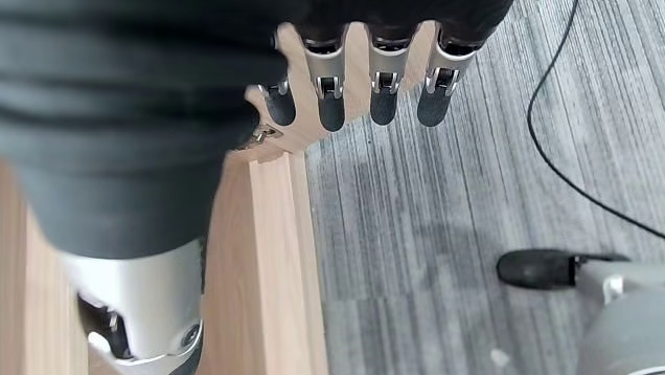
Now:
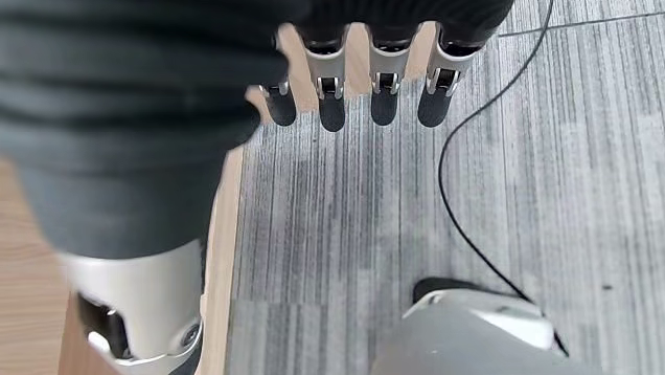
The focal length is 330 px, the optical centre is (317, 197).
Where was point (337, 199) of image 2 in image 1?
[401, 192]
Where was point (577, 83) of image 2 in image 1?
[631, 27]
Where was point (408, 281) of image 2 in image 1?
[488, 258]
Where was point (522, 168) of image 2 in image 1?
[589, 125]
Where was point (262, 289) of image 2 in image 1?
[348, 288]
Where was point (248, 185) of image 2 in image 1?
[314, 195]
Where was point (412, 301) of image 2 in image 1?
[497, 276]
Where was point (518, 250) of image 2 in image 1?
[601, 209]
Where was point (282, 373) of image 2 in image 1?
[382, 362]
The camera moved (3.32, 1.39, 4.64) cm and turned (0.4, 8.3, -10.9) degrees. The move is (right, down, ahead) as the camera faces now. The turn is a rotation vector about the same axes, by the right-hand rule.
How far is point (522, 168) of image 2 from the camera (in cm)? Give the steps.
Same point in image 1: (589, 125)
Lens distortion: small
Corrected for the turn = (589, 125) rotated by (-0.4, -8.3, 10.9) degrees = (524, 178)
Disparity in y = 178 − 168 = 10 px
Pixels from centre = 178 − 197 = -19 px
Depth = (focal length × move down − pixels from centre × move ahead) / disparity = (330 × 1.39 − (-19) × 4.64) / 10 = (458.7 − (-88.16)) / 10 = 546.86 / 10 = 54.7 cm
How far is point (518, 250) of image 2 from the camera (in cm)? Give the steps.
Same point in image 1: (601, 209)
Lens distortion: small
Corrected for the turn = (601, 209) rotated by (-0.4, -8.3, 10.9) degrees = (520, 254)
Disparity in y = 254 − 250 = 4 px, too small to triangulate
Depth ≈ 53.2 cm
